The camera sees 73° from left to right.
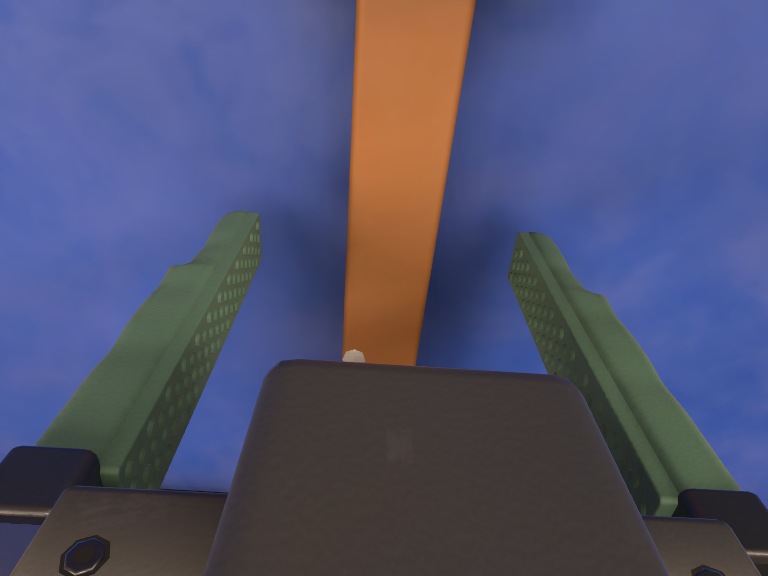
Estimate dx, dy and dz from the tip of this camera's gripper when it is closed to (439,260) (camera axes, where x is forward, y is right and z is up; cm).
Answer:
(4.5, 2.2, -0.2)

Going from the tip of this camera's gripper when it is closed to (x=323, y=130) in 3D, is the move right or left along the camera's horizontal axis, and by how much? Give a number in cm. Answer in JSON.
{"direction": "left", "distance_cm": 2.3}

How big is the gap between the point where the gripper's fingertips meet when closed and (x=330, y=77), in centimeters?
6.2

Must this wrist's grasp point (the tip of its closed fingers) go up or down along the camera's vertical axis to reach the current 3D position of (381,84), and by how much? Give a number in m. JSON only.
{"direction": "up", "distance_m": 0.034}

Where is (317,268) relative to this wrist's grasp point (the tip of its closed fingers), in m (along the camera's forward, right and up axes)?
(0.047, -0.029, -0.006)

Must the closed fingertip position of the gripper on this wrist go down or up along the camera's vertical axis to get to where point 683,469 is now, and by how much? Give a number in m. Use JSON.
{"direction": "down", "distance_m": 0.043}

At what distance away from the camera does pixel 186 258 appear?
21.3 centimetres

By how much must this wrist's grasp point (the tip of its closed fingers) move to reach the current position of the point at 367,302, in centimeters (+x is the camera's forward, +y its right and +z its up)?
(-0.4, -0.6, -1.8)

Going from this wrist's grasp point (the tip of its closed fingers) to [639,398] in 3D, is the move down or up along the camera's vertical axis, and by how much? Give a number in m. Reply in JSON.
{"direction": "down", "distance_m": 0.034}

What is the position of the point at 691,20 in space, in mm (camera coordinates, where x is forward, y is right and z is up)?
(167, 99, 86)

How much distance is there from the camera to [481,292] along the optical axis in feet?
0.723

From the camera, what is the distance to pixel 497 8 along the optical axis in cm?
16.6

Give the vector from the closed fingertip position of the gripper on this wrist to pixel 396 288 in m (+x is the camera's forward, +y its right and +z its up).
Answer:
(-0.008, 0.003, -0.014)

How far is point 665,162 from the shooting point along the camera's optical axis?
191 millimetres

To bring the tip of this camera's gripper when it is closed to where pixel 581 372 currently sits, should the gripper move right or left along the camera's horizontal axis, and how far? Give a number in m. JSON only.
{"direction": "right", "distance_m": 0.041}

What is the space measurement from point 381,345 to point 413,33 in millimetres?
97

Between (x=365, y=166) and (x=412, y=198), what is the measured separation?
0.016 meters

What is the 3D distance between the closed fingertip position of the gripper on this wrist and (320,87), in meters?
0.061

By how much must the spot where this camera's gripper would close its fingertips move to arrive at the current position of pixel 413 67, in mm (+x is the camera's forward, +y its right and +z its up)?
(-48, 6, 37)

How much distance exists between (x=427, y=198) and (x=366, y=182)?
17 millimetres
